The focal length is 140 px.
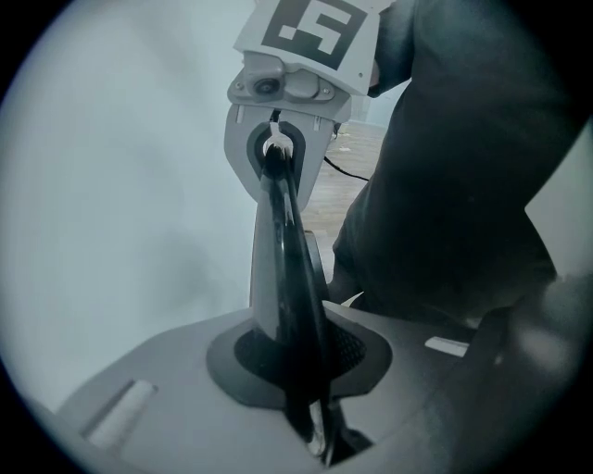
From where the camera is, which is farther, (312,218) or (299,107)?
(312,218)

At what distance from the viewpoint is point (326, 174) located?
1.85 m

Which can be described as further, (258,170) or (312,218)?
(312,218)

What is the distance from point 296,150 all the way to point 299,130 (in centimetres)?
1.8

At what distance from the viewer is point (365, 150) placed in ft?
8.03

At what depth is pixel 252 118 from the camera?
9.3cm

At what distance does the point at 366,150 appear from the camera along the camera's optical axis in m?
2.45

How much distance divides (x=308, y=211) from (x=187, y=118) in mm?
1260

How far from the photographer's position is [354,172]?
1917mm

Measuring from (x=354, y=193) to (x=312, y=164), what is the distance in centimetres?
174.0

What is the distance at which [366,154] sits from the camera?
92.40 inches

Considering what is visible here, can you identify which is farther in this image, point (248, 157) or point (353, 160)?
point (353, 160)

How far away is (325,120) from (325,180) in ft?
5.91

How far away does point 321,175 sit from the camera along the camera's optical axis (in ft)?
6.01

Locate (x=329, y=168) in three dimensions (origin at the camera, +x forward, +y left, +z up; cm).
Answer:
(193.7, -51.5, 94.4)

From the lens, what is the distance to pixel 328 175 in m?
1.83

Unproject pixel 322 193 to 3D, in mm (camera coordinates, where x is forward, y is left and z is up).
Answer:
(1608, -336, 459)

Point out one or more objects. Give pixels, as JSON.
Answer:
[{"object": "thin glossy black bar", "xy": [301, 370]}]
